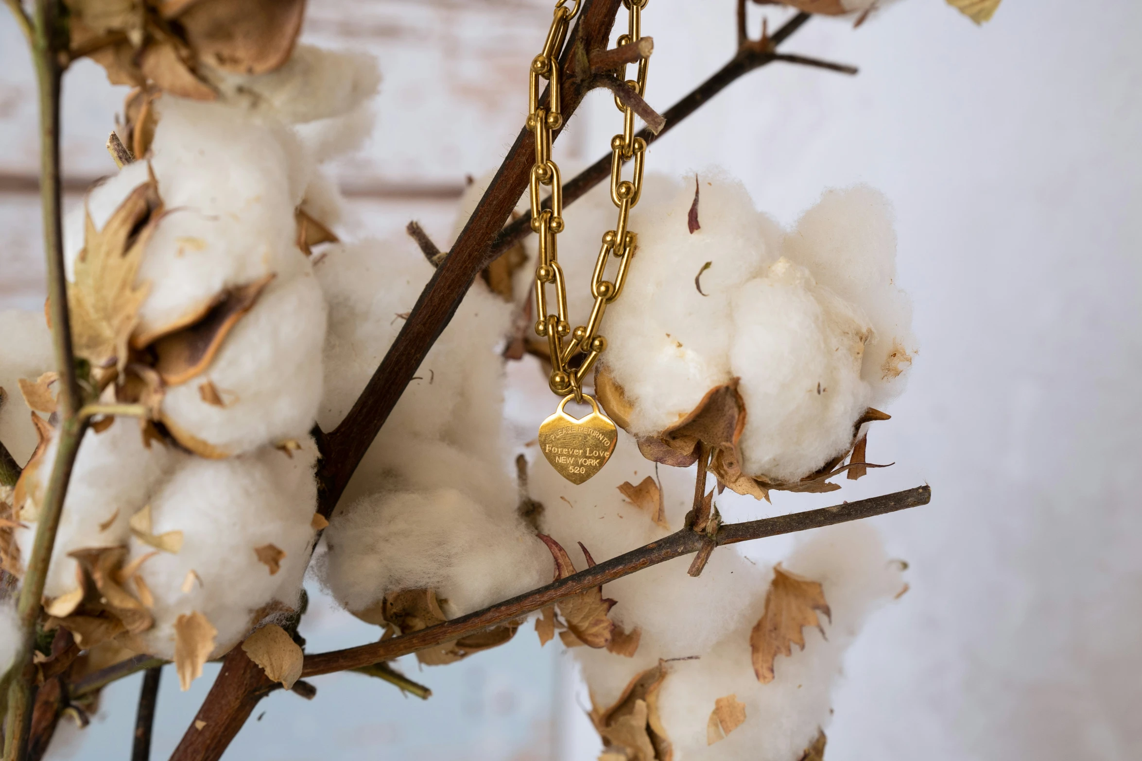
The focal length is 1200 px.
Based on the photo, the length of the dried leaf at pixel (111,279) is estimated at 4 centimeters.
In the real scene, the dried leaf at pixel (111,279) and the cotton boll at pixel (674,306) are separated by 12 centimeters, point to point.
The maximum extent of the curved branch fork at pixel (608,573) is roughly 16 centimeters.
The gold heart pendant lies at roughly 30 centimeters from the camera.
Measured from the camera, the cotton boll at pixel (674,306) is 28 centimeters away.
